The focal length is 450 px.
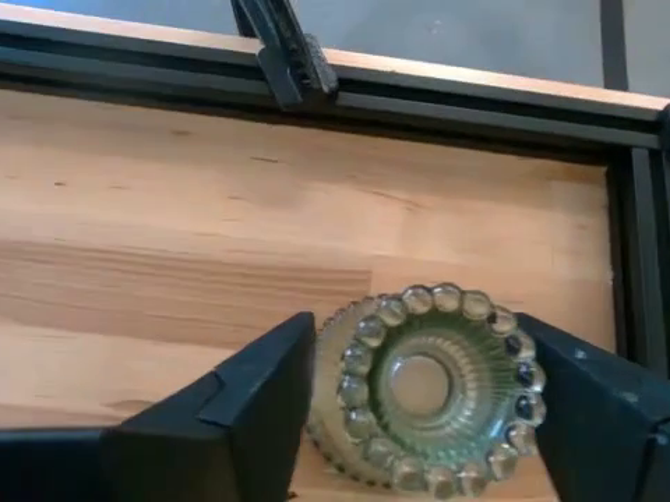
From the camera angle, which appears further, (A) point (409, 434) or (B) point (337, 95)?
(B) point (337, 95)

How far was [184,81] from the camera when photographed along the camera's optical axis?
197mm

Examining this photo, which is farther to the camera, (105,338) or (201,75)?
(201,75)

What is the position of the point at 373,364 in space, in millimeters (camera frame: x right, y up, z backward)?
(8, -22, -88)

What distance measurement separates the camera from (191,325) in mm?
178

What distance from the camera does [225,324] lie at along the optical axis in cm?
17.8

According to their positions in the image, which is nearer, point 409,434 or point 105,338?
point 409,434

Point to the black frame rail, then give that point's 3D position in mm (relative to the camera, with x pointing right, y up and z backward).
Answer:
(341, 112), at (3, 59, -191)

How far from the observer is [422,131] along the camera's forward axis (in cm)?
19.8

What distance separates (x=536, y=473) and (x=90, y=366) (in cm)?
16.9

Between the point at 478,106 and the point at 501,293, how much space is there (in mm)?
80

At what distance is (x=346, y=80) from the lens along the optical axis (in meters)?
0.186

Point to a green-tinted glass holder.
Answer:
[430,384]

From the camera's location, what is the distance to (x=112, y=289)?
183 mm

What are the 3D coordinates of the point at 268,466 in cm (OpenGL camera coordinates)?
(-1.0, -3.5, -7.4)

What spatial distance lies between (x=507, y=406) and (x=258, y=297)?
116 mm

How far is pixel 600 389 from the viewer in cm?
6.5

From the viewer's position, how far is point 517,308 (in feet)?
0.577

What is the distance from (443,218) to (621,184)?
0.076 m
